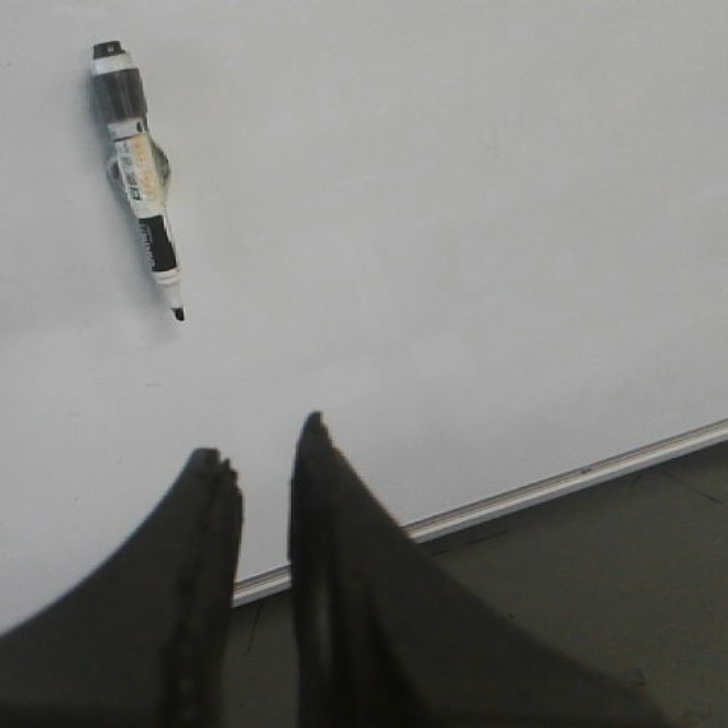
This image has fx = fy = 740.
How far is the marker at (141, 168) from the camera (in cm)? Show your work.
Real size: about 12.7 cm
Opposite edges: (104, 43), (181, 300)
Size in pixels = sqrt((181 - 104)^2 + (300 - 43)^2) = 268 px
Distance = focal length * real size / size in pixels = 740 * 12.7 / 268 = 35.1 cm
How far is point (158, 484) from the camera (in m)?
0.450
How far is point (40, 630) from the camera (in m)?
0.068
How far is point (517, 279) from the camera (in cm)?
44.7
